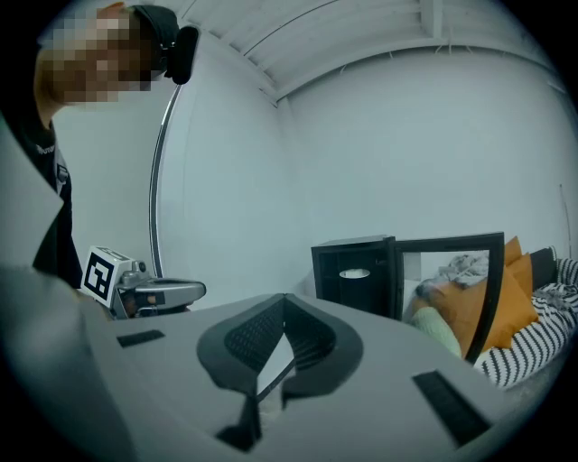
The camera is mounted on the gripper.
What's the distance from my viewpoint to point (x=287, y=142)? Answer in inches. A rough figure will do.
50in

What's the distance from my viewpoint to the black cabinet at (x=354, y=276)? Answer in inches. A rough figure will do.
24in

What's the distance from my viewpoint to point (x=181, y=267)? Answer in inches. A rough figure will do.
19in

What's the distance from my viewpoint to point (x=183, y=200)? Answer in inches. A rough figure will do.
21in

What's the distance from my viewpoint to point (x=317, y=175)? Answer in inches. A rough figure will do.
45in

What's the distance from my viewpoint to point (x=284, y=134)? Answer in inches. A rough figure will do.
51in

